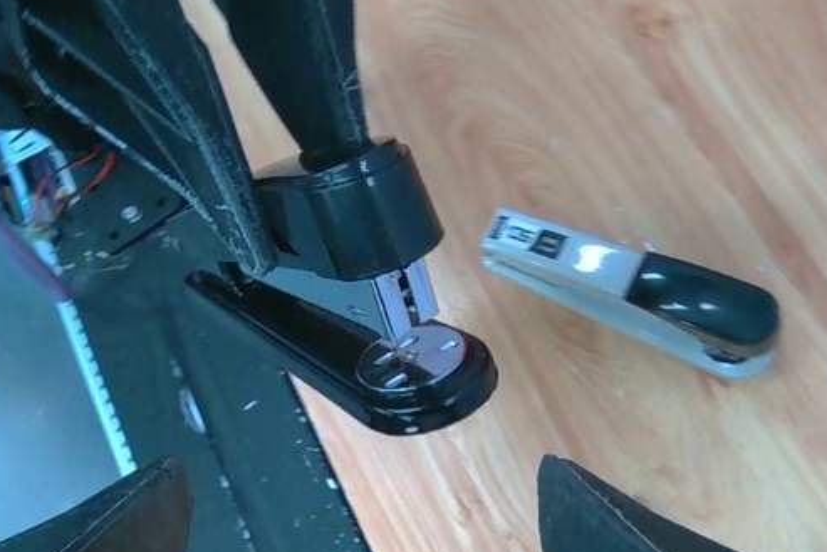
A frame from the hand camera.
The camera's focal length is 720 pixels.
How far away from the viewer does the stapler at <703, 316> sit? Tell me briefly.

It's roughly 31.1 centimetres from the lens.

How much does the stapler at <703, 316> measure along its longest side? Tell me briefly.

That's around 14.3 centimetres.

